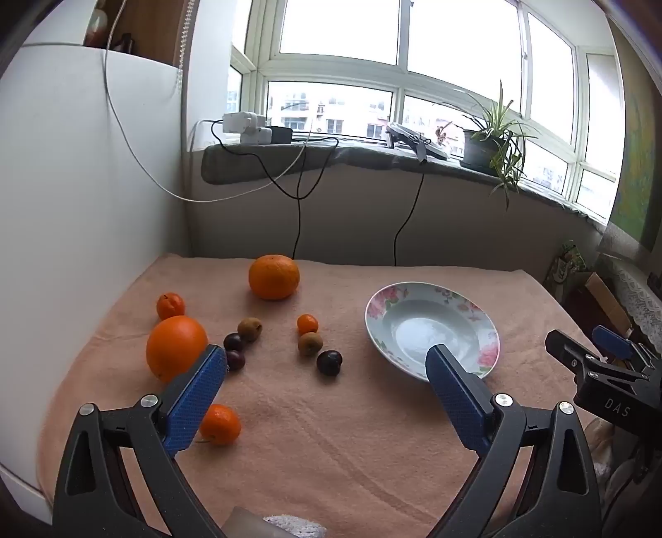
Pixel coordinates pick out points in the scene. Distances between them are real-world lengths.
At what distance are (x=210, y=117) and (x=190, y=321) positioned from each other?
0.582 m

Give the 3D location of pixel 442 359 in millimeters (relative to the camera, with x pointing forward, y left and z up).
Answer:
(90, -46, -33)

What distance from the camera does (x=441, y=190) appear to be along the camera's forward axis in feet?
1.723

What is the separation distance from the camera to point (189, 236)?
555mm

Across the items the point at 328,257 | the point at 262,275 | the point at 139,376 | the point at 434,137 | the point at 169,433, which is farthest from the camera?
the point at 434,137

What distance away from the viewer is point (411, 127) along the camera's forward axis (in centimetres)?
113.3

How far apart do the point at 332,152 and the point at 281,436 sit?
19.26 inches

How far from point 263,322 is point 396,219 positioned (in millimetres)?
385

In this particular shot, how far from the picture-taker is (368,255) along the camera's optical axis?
0.593 meters

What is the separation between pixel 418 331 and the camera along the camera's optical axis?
30.8 cm

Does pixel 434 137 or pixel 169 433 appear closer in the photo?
pixel 169 433

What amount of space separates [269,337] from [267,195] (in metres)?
0.335

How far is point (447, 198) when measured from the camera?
1.754 feet

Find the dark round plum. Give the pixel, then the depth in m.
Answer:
[329, 362], 0.247 m

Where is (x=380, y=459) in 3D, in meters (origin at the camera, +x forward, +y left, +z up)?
(0.169, -0.046, -0.155)

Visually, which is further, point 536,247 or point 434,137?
point 434,137

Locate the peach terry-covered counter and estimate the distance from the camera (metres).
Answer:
[331,435], 0.190 metres

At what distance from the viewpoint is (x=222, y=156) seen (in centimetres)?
46.5

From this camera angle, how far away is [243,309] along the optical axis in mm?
328
